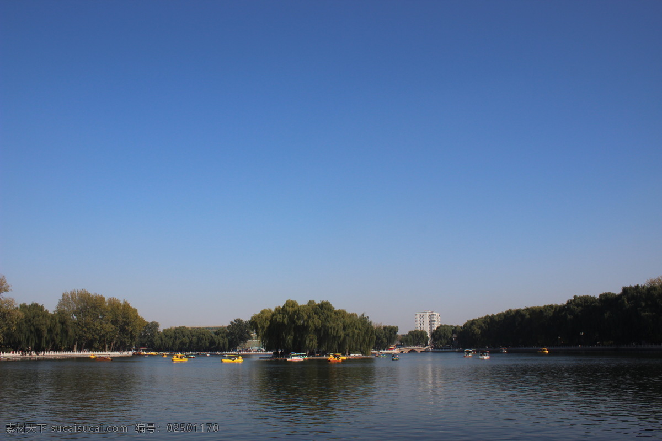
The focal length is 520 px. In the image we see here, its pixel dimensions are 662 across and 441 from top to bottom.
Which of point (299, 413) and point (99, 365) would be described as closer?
point (299, 413)

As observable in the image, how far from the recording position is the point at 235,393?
39.1 metres

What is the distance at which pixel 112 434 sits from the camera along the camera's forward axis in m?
22.5

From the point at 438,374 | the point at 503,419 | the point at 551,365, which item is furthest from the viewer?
the point at 551,365

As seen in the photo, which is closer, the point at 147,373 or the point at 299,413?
the point at 299,413

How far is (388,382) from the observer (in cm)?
4747

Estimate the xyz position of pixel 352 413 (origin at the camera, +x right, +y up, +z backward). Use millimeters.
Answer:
(1180, -10444, -28188)

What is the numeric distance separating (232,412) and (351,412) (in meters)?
6.58

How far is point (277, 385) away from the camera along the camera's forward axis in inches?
1746

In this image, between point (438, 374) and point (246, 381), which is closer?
point (246, 381)

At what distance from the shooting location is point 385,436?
71.5 ft

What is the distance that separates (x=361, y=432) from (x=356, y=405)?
8.78 metres

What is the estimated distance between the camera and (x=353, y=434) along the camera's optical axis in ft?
73.4

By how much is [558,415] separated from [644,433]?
520 cm

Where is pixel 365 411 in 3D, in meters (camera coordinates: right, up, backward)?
(1.91, -10.58, -28.81)

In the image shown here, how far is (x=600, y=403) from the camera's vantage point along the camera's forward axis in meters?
31.5

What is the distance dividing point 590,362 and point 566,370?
59.3 feet

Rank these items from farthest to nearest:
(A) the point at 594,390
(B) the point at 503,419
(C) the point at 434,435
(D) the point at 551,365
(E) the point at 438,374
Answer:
(D) the point at 551,365 > (E) the point at 438,374 > (A) the point at 594,390 > (B) the point at 503,419 > (C) the point at 434,435

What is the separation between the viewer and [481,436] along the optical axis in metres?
21.8

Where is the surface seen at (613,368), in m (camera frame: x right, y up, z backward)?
(32.77, -17.17, -60.31)

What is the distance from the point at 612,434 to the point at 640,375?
32.3 meters

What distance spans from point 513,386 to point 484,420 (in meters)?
19.7

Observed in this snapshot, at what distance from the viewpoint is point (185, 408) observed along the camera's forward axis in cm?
3047
